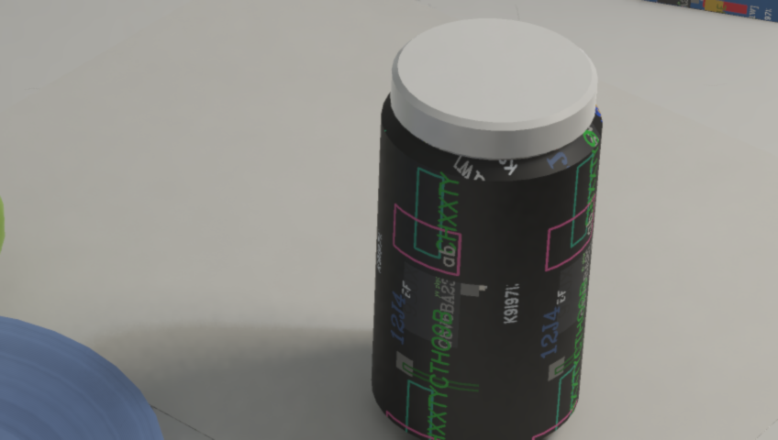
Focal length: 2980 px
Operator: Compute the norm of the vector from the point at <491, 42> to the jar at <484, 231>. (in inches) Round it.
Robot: Approximately 3in.
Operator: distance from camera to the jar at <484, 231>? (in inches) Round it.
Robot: Approximately 39in.
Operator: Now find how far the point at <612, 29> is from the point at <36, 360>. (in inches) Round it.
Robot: Approximately 14in.
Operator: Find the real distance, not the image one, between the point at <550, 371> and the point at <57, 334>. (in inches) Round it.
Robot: Approximately 7in.
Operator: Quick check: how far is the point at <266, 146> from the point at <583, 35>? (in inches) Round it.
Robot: Approximately 6in.
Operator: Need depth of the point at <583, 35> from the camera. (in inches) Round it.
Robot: Approximately 51in.
